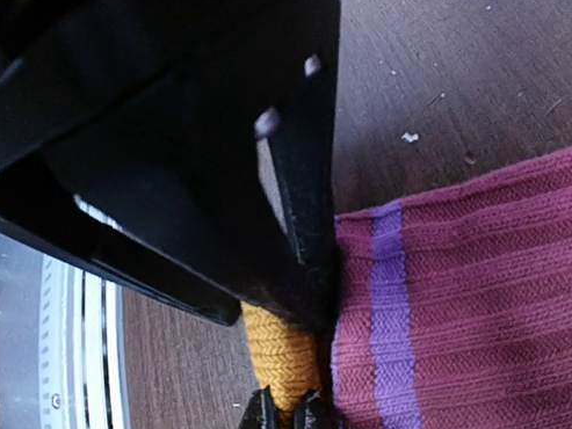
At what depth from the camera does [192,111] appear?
0.039m

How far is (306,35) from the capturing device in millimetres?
62

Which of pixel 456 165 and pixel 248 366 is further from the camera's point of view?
pixel 248 366

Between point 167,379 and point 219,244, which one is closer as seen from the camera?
point 219,244

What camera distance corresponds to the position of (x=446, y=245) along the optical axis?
86 mm

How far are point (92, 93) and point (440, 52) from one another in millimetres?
101

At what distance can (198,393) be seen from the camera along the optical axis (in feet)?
0.425

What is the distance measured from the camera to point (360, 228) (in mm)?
100

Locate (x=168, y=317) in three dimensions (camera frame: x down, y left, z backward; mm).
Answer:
(42, 47, -152)

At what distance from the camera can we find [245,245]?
0.056 m

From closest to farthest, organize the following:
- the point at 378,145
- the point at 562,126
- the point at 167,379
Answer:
1. the point at 562,126
2. the point at 378,145
3. the point at 167,379

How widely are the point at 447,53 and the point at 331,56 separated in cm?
4.6

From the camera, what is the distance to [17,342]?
0.961ft

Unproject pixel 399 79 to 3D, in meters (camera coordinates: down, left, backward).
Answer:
(-0.040, -0.034, -0.110)

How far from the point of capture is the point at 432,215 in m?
0.090

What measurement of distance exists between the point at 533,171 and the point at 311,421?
0.074 meters

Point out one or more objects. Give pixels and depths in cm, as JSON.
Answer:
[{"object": "sock", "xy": [484, 315], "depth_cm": 7.6}]

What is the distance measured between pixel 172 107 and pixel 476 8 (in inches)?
4.09
